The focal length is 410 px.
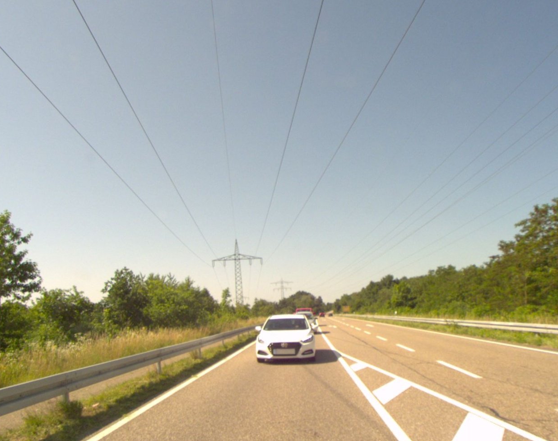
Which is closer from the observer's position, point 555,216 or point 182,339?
point 182,339

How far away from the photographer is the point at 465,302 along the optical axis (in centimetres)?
4129

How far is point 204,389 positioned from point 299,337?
453cm

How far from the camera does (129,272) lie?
25816 millimetres

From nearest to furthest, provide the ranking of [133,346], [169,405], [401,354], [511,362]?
[169,405], [511,362], [401,354], [133,346]

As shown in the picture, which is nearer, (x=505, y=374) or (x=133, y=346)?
(x=505, y=374)

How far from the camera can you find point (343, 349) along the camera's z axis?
1679 cm

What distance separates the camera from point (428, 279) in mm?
59887

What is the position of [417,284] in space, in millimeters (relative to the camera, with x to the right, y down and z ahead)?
(22294, 10389, 64547)

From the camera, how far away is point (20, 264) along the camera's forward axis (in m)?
21.9

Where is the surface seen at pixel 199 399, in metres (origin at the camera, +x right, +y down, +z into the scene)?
(-1.57, 3.49, 7.57)

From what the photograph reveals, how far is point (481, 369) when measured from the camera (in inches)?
397

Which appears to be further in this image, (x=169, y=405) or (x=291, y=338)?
(x=291, y=338)

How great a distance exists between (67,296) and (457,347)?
70.8 ft

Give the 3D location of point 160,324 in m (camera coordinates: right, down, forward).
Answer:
(-7.97, 7.02, 27.13)

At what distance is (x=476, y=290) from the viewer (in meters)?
45.7

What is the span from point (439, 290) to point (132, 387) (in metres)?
45.9

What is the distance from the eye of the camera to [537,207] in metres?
28.0

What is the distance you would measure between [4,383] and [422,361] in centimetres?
1113

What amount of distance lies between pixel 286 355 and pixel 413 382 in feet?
14.4

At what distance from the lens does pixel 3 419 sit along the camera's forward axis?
4408mm

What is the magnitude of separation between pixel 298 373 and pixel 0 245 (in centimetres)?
1723

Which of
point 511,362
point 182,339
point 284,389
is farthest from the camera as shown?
point 182,339
